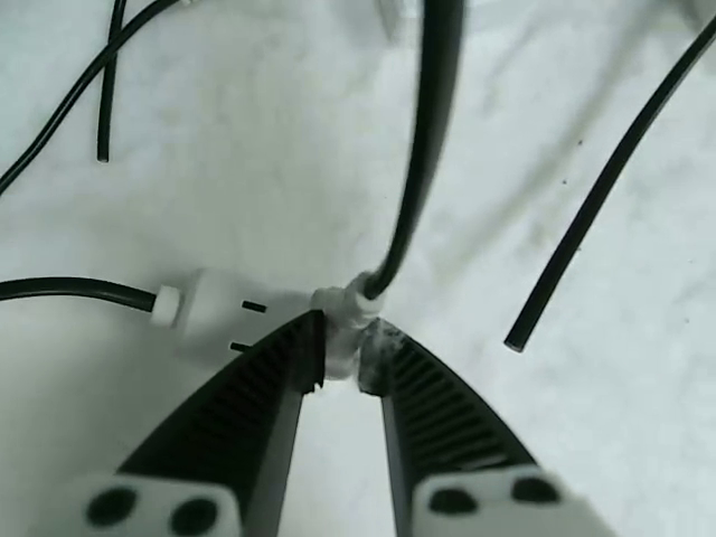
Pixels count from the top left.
(1) Estimate how far from the lens point [90, 239] is. Answer in a sentence.
Solution: I'd estimate 159 millimetres.
(2) Camera distance of the white outlet socket near [215, 317]? Tell me briefly.
Solution: Maybe 160 millimetres.
(3) Which is nearer to the camera, would you say: point [255, 440] or point [629, 289]? Tell me briefly.
Solution: Closer: point [255, 440]
(4) Estimate the distance between the camera and point [293, 476]. Answer in a sentence.
Solution: I'd estimate 161 millimetres.
(5) From this vantage point, how far off is point [696, 130]? Answer in a sentence.
Solution: It's about 167 millimetres away.
(6) please estimate depth for point [461, 323]
Answer in a sentence.
Solution: It's 163 millimetres away.
(7) depth of point [208, 228]
Answer in a sentence.
Solution: The camera is 161 millimetres from point [208, 228].
